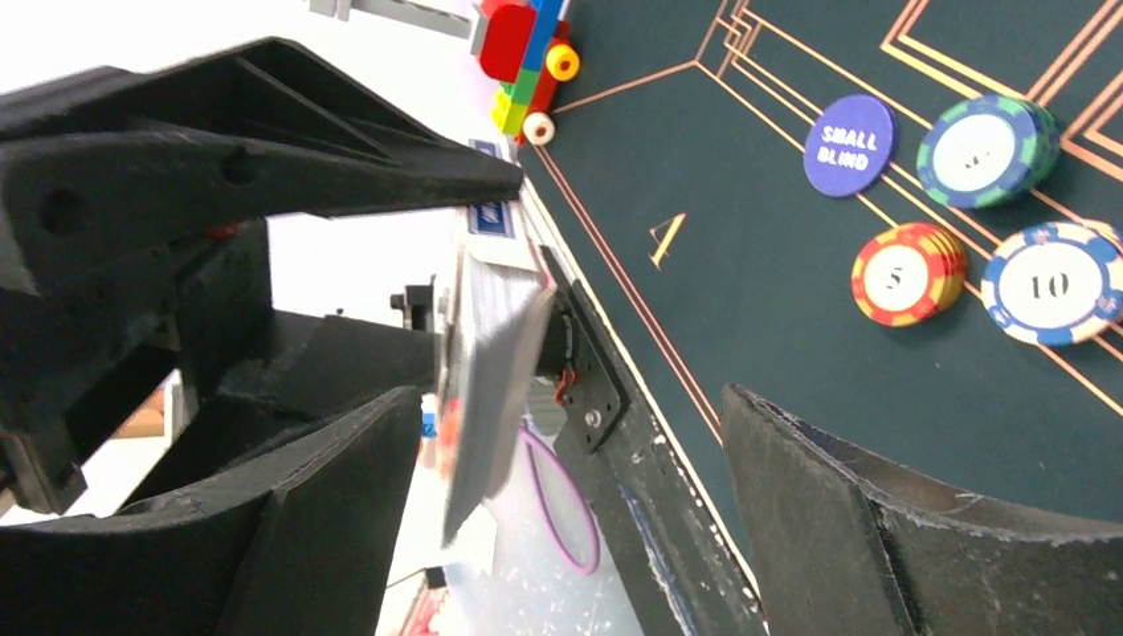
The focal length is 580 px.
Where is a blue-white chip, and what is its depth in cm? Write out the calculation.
Pixel: (1066, 281)
Edges: (1052, 223), (1052, 346)
Size in pixels = 346 - 223 = 123 px
Real size ≈ 4.1 cm
Depth = focal length * real size / size in pixels = 580 * 4.1 / 123 = 19.3 cm
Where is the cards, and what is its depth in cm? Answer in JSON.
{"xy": [494, 384], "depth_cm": 12.5}
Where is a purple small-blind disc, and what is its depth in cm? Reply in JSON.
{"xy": [848, 145], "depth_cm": 27.3}
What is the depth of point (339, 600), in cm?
9.8
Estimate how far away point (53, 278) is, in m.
0.092
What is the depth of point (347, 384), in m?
0.186
